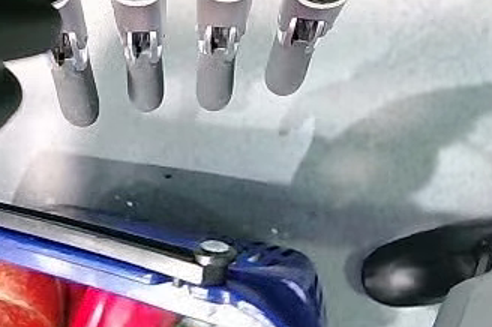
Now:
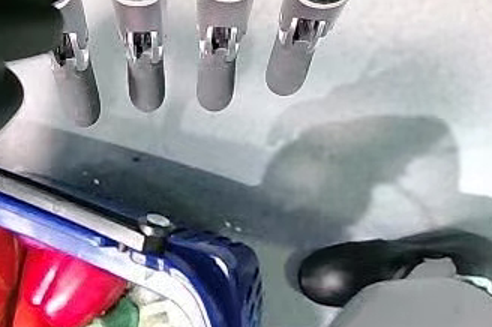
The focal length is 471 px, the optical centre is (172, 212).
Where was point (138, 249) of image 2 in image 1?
[197, 283]
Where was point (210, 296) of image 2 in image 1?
[286, 324]
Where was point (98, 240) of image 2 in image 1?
[149, 277]
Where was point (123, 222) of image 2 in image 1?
[176, 254]
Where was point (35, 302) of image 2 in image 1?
out of view
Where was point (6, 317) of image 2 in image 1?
out of view
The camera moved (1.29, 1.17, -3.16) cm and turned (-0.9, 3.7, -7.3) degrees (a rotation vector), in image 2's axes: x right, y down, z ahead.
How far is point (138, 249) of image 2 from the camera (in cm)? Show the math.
Match in image 1: (197, 283)
Lens distortion: small
Without the rotation = (197, 283) rotated by (0.9, -3.7, 7.3) degrees = (158, 276)
Parallax in y = 276 - 249 = 27 px
Pixels from centre = 276 - 212 = 64 px
Depth = (focal length * move down - pixels from centre * move ahead) / parallax = (471 * 1.17 - 64 * (-3.16)) / 27 = (551.07 - (-202.24)) / 27 = 753.31 / 27 = 27.9 cm
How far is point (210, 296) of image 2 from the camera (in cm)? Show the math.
Match in image 1: (286, 324)
Lens distortion: small
Without the rotation = (286, 324) rotated by (0.9, -3.7, 7.3) degrees = (240, 326)
Parallax in x = 240 - 210 = 30 px
Pixels from centre = 240 - 172 = 68 px
Depth = (focal length * move right - pixels from centre * move ahead) / parallax = (471 * 1.29 - 68 * (-3.16)) / 30 = (607.59 - (-214.88)) / 30 = 822.47 / 30 = 27.4 cm
